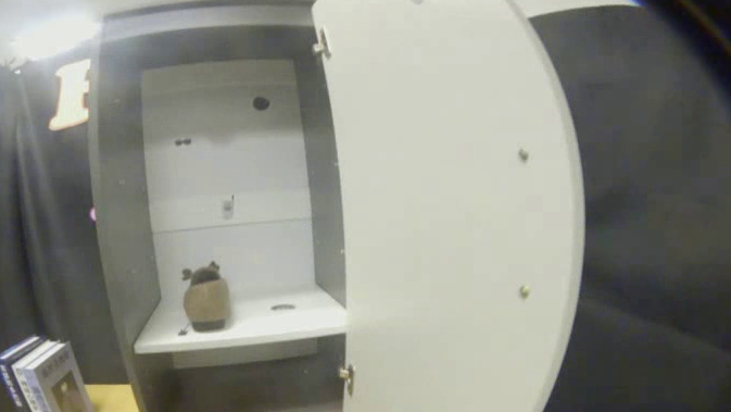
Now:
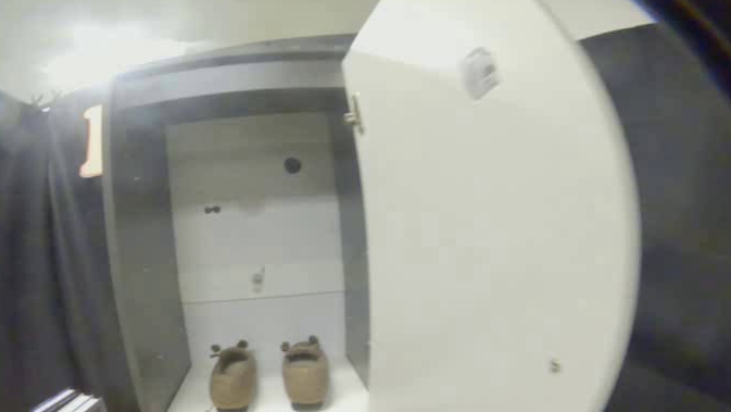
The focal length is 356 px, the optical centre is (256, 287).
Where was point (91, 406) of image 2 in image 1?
[58, 350]
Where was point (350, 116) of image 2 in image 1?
[318, 46]
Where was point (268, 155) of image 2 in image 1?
[238, 95]
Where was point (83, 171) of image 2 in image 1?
[51, 124]
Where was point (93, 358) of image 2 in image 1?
[60, 309]
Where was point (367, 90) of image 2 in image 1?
[331, 24]
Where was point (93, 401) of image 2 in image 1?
[60, 346]
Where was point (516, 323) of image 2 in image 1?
[487, 164]
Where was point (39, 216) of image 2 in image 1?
[6, 167]
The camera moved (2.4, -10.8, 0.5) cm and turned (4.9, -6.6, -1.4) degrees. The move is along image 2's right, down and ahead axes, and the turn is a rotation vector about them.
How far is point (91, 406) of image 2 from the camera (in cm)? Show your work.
Same point in image 1: (58, 350)
Lens distortion: too large to triangulate
Estimated depth ≈ 70.0 cm
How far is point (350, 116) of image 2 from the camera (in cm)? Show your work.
Same point in image 1: (318, 46)
Lens distortion: too large to triangulate
Estimated depth ≈ 44.6 cm
